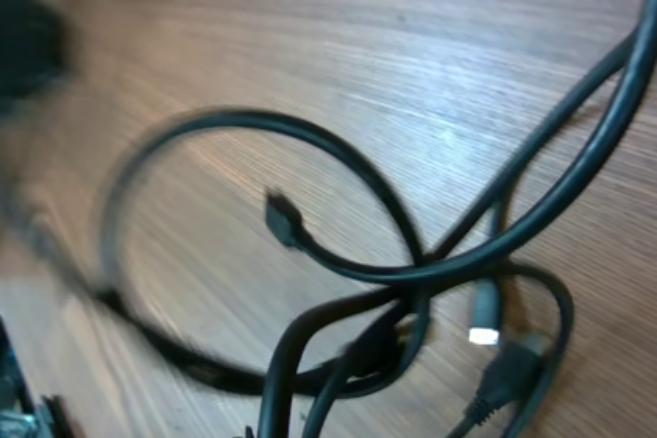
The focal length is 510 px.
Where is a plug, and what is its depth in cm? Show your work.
Pixel: (512, 373)
Edges: (474, 423), (542, 336)
Size in the image = sqrt((542 - 474)^2 + (423 - 336)^2) = 110 px
Real size: about 5.4 cm
Distance from the camera = focal length * real size / size in the image = 510 * 5.4 / 110 = 25.0 cm
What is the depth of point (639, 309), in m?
0.212
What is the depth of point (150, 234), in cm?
51.0
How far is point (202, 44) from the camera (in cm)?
48.3
